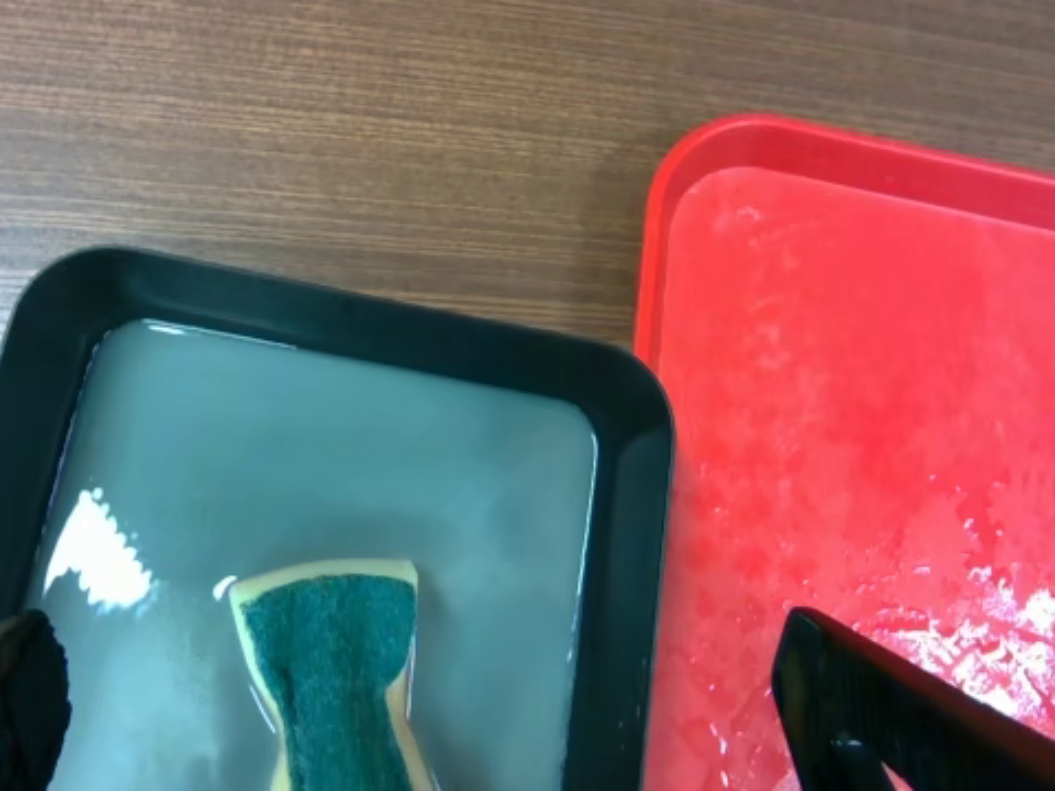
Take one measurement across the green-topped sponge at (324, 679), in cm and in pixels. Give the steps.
True span ≈ 4.2 cm
Endpoints: (256, 685), (409, 672)
Span in pixels = √((409 − 256)² + (685 − 672)²) = 154 px
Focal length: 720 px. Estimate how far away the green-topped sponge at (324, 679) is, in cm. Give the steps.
Distance from the camera = focal length × true span / span in pixels = 720 × 4.2 / 154 = 19.6 cm
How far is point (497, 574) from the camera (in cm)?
23.0
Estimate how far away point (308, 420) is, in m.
0.235
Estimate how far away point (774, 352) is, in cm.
26.1
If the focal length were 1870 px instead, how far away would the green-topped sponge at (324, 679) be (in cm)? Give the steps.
Distance from the camera = focal length × true span / span in pixels = 1870 × 4.2 / 154 = 51.0 cm
